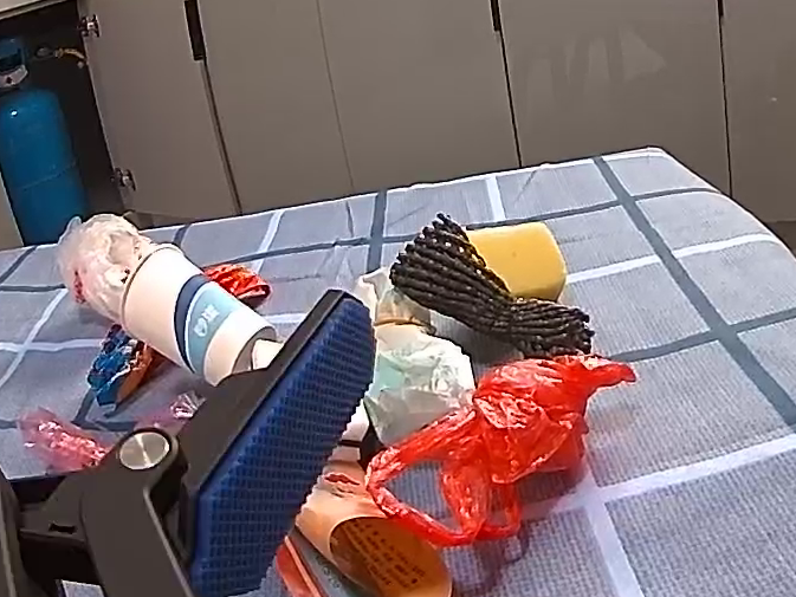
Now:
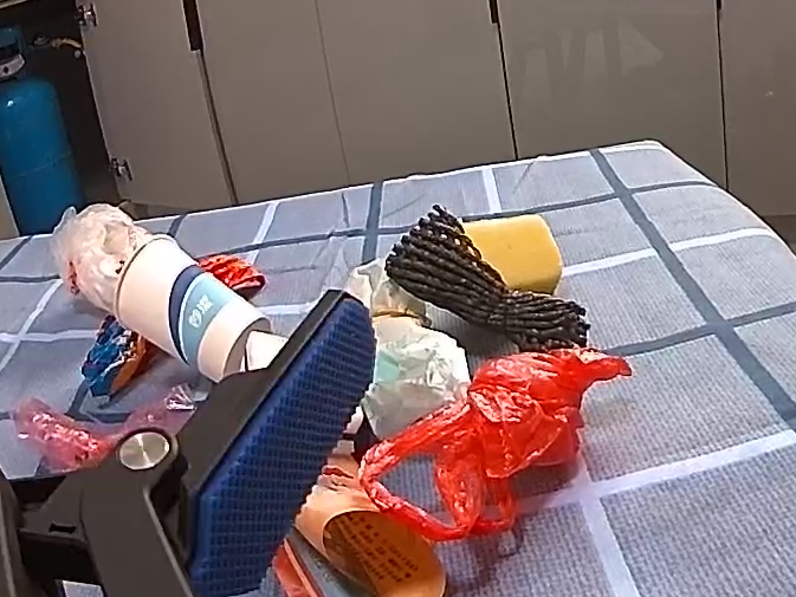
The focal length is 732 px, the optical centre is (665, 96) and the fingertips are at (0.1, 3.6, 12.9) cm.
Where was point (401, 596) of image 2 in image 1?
out of view
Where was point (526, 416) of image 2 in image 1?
[531, 422]
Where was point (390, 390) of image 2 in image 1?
[396, 397]
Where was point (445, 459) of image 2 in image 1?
[450, 465]
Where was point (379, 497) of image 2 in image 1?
[385, 503]
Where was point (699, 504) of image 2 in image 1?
[704, 508]
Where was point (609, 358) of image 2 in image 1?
[613, 364]
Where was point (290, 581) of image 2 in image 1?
[296, 586]
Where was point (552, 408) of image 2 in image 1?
[558, 414]
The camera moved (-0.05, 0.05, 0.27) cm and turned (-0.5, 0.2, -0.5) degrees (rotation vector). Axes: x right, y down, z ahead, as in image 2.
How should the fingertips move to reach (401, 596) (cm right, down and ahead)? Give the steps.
In image 1: out of view, so can't triangulate
Depth by eye ≈ 21.5 cm
Right of the camera ≈ -10.0 cm
Down from the camera ≈ 18.9 cm
From the fingertips = (right, down, depth) − fingertips = (-10.0, 18.9, 21.5) − (0.1, 3.6, 12.9) = (-10.1, 15.3, 8.6) cm
Between the fingers? no
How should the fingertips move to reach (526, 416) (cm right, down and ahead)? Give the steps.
In image 1: (531, 422)
Lens distortion: too large to triangulate
Depth by eye ≈ 28.6 cm
Right of the camera ≈ -5.9 cm
Down from the camera ≈ 13.6 cm
From the fingertips = (right, down, depth) − fingertips = (-5.9, 13.6, 28.6) − (0.1, 3.6, 12.9) = (-6.0, 10.0, 15.7) cm
Between the fingers? no
